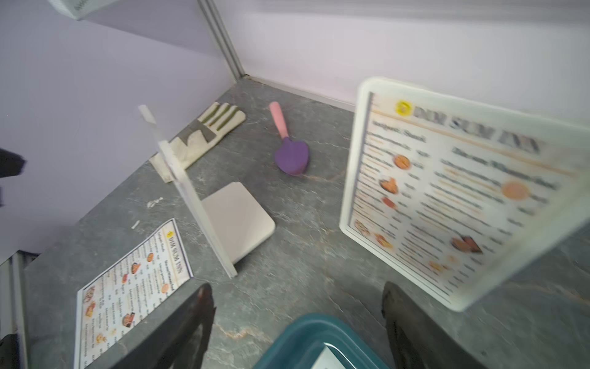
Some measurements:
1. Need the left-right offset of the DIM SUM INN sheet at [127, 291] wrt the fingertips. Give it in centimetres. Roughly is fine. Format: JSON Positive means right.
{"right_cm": -30}
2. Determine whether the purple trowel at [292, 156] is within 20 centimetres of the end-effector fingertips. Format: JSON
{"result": false}
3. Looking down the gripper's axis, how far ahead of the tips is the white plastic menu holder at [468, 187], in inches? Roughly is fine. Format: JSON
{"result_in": 3}
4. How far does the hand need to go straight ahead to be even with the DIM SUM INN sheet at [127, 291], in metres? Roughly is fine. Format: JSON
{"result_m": 0.18}
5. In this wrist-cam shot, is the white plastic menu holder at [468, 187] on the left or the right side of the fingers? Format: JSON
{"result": "right"}
